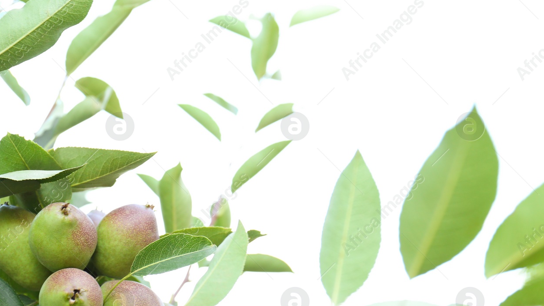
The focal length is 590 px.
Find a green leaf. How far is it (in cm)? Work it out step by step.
Pixel: (450, 198)
Edge pixels: (412, 277), (482, 121)
Apparent size = √((482 − 412)² + (277 − 121)²) = 171 px
Real size ≈ 7.8 cm
Distance = focal length × real size / apparent size = 590 × 7.8 / 171 = 26.9 cm
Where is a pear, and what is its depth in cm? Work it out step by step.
Pixel: (15, 247)
Edge pixels: (0, 206), (33, 290)
Apparent size = √((33 − 0)² + (290 − 206)²) = 90 px
Real size ≈ 6.5 cm
Distance = focal length × real size / apparent size = 590 × 6.5 / 90 = 42.6 cm
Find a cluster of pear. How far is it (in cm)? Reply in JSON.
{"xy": [78, 253], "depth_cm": 40.4}
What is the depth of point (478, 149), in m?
0.258
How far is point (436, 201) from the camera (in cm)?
27.1
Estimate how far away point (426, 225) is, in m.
0.276
